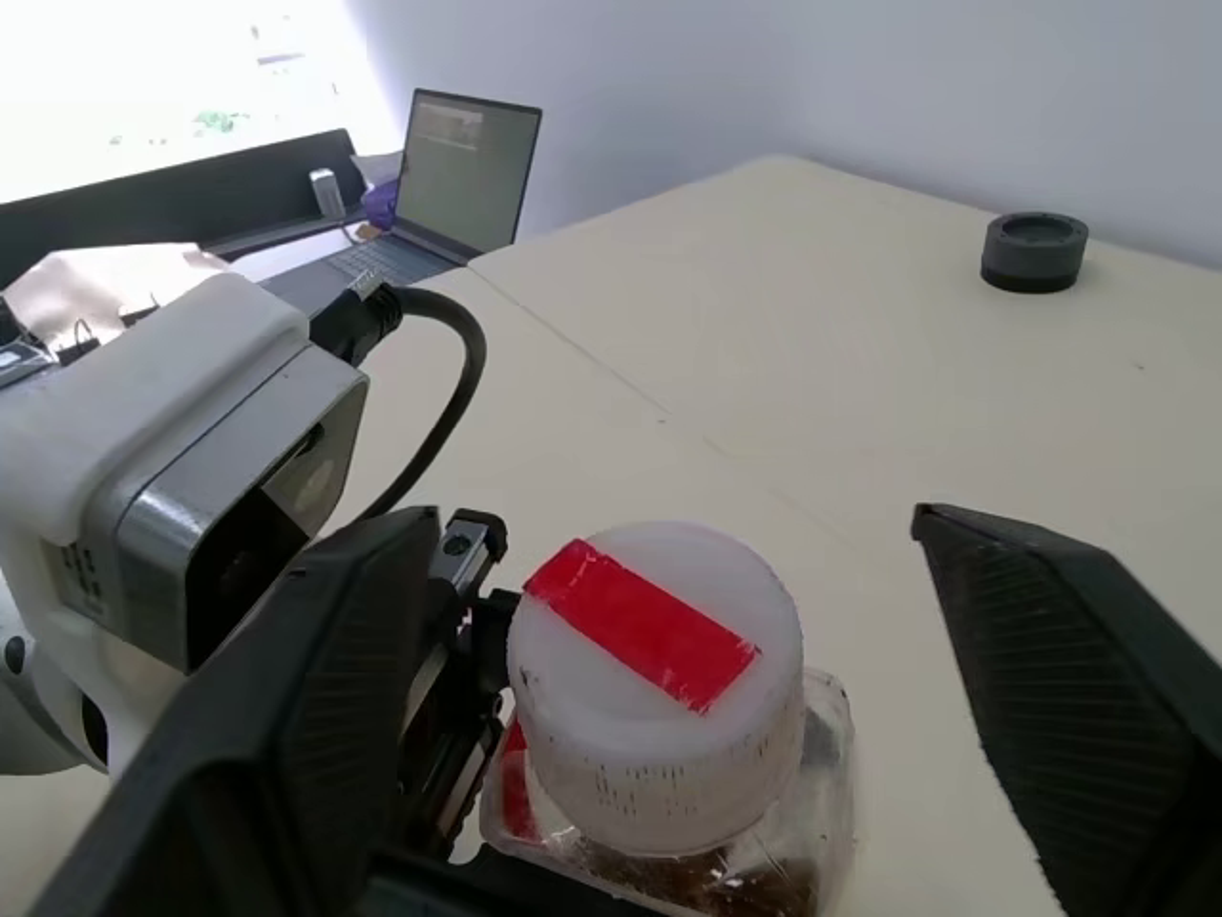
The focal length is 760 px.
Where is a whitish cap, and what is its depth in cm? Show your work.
Location: (653, 681)
Edges: (650, 524), (663, 852)
Size in the image = √((663 - 650)² + (852 - 524)²) = 328 px
Physical size ≈ 4.5 cm
Distance = focal length × physical size / size in the image = 760 × 4.5 / 328 = 10.4 cm
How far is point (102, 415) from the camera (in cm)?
9.7
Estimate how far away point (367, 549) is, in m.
0.079
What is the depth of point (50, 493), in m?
0.093
